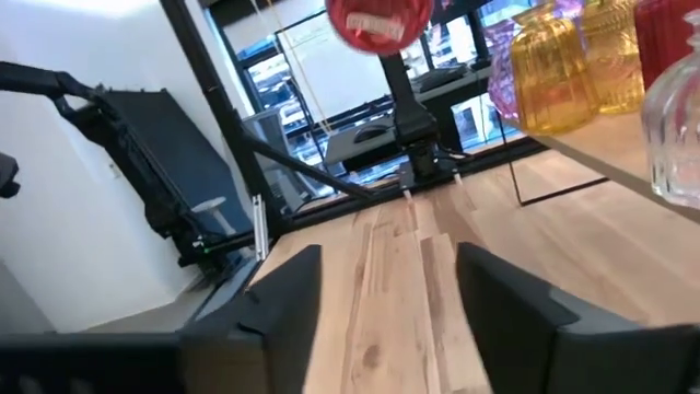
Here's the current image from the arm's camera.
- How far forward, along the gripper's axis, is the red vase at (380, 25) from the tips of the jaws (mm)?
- 146 mm
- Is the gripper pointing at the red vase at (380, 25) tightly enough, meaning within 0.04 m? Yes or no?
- no
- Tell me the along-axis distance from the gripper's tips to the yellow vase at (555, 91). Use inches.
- 8.6 in
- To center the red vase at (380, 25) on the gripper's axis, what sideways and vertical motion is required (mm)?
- right by 3 mm / up by 78 mm
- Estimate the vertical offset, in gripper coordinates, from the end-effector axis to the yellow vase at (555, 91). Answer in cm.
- up by 3.5 cm
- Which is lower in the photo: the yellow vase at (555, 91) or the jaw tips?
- the jaw tips
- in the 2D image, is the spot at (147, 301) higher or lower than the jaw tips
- lower
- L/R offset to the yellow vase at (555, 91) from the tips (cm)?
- right by 15.8 cm
